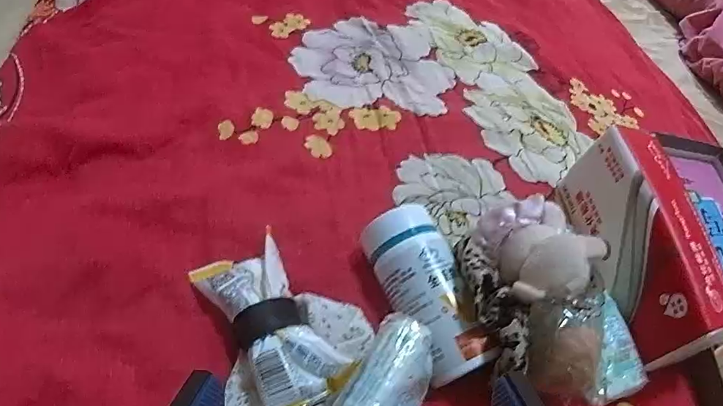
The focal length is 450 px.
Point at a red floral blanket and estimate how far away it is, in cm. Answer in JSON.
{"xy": [137, 109], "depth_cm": 33.2}
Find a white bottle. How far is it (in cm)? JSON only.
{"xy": [418, 292], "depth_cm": 25.9}
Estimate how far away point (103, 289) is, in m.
0.251
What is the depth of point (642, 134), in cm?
30.9
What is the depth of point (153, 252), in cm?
27.0
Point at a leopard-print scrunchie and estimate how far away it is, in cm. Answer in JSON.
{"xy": [492, 306], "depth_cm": 24.0}
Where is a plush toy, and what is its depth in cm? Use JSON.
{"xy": [547, 262], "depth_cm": 23.7}
